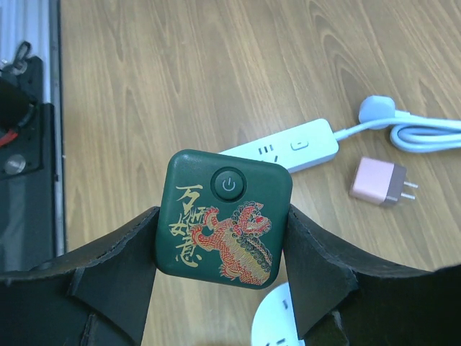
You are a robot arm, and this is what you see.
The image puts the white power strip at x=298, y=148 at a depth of 30.6 cm.
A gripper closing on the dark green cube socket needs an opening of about 5.6 cm.
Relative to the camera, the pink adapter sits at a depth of 28.3 cm.
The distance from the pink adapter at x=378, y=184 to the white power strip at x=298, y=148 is 8.7 cm.
